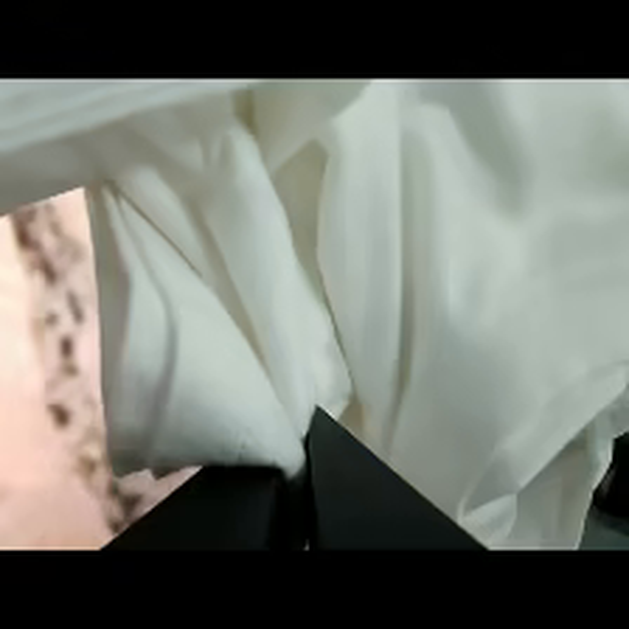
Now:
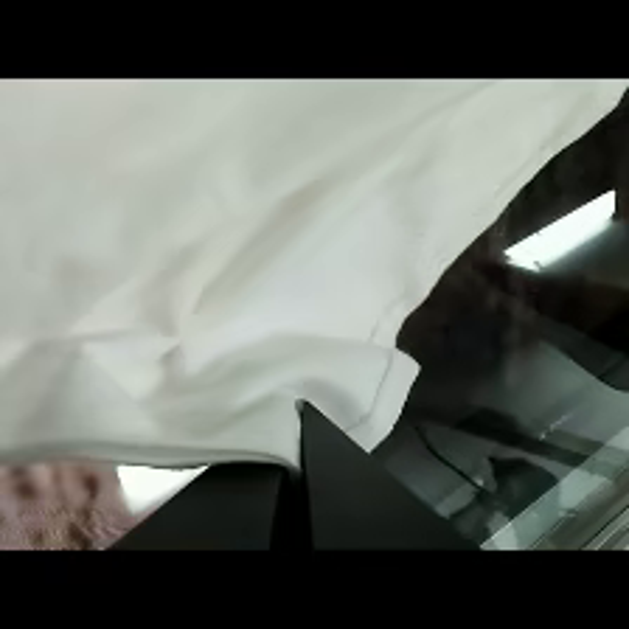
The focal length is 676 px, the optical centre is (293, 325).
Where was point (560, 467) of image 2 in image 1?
out of view
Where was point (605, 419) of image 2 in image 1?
out of view
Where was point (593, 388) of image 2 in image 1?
out of view
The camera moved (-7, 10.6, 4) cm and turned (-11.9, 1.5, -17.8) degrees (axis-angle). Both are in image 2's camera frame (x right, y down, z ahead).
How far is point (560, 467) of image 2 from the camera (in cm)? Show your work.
In image 1: out of view, so can't triangulate
Estimated depth ~ 42.3 cm
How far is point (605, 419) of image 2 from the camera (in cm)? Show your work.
In image 1: out of view, so can't triangulate
Estimated depth ~ 43.5 cm
